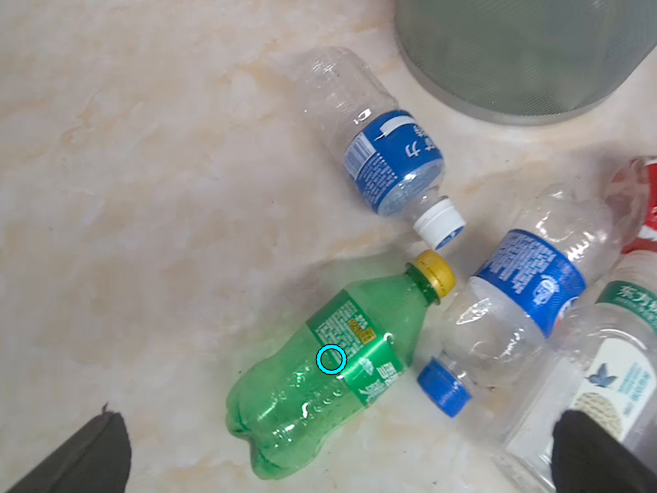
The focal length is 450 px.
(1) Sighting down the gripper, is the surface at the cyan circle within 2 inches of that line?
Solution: No.
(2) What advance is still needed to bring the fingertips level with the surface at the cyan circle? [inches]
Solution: Around 5.0 inches to go.
